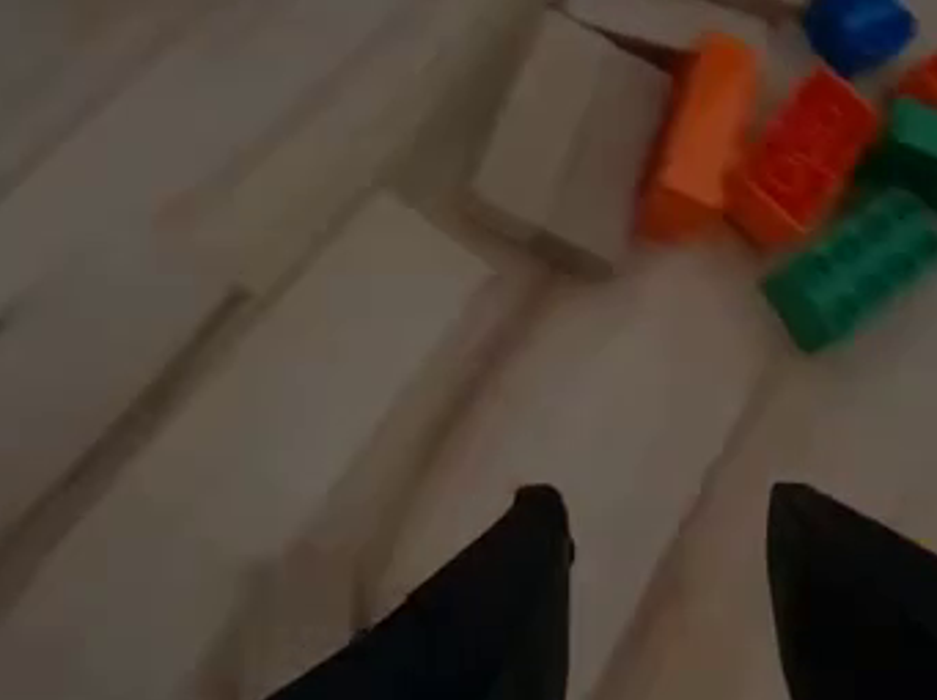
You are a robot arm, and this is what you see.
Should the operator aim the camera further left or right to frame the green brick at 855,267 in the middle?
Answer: Right
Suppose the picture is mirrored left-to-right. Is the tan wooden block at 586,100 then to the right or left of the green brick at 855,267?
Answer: Right
